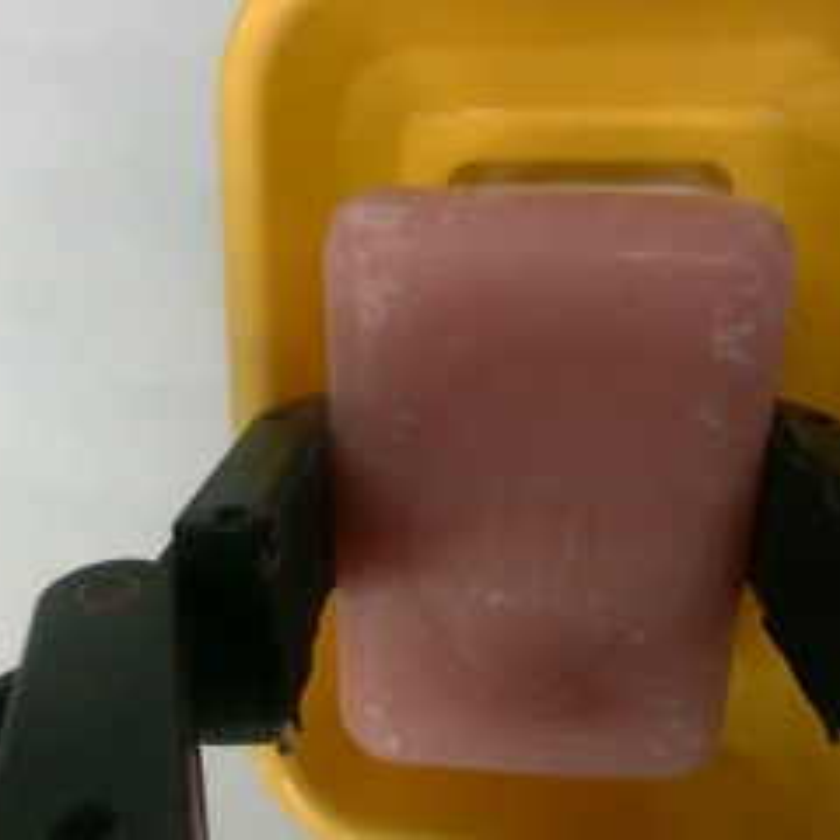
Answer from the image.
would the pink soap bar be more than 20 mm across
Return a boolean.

True

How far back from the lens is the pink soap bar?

74 mm.

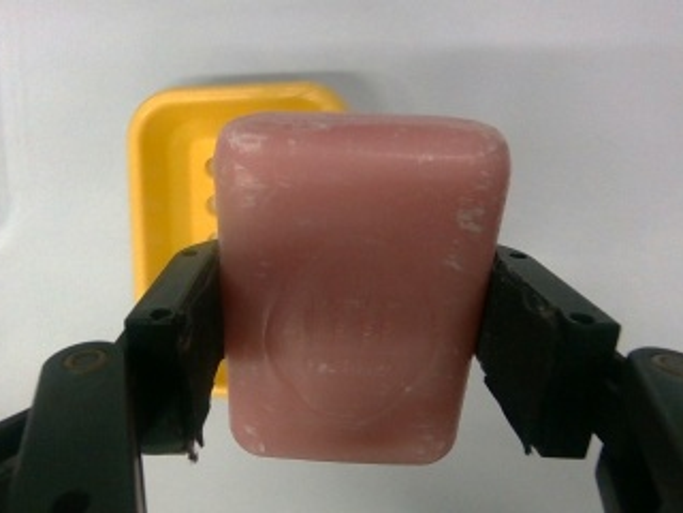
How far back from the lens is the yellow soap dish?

197 mm.

